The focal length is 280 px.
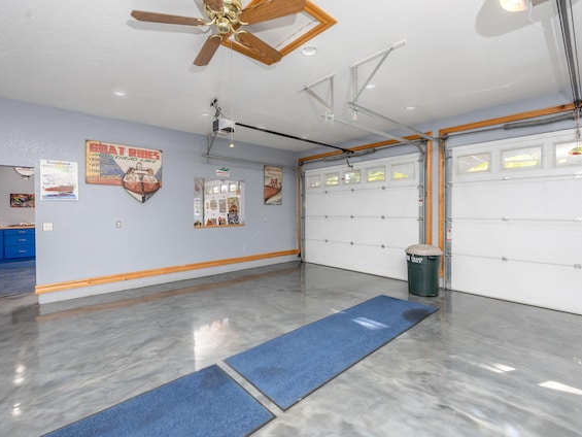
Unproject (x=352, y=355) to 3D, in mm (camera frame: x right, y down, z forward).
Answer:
(622, 1398, 2879)

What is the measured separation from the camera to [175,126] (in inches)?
216

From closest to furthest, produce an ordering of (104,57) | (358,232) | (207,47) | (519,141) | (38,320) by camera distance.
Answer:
(207,47)
(104,57)
(38,320)
(519,141)
(358,232)

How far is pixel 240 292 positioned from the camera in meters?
5.06

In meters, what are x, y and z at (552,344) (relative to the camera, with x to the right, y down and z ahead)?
(2.86, 1.39, 3.22)

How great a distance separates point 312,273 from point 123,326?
4.13m

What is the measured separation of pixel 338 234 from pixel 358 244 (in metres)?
0.65

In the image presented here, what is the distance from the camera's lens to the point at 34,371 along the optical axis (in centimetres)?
246

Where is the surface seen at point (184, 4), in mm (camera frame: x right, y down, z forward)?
(-890, -1780, 2271)

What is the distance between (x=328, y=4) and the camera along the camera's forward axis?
232 cm

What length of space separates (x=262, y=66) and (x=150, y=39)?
1198 mm

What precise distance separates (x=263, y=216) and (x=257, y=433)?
5.69 m

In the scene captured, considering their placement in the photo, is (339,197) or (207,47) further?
(339,197)

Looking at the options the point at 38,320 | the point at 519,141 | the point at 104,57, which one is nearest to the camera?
the point at 104,57

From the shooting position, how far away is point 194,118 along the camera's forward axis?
5021 millimetres

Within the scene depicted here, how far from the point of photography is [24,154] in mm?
4081

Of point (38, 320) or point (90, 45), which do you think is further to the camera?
point (38, 320)

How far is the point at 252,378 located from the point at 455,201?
4.70 meters

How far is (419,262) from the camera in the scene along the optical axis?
4937 mm

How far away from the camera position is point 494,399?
7.41 ft

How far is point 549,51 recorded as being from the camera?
3.17 m

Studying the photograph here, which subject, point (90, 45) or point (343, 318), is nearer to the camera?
point (90, 45)

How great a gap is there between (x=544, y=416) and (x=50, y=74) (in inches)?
230
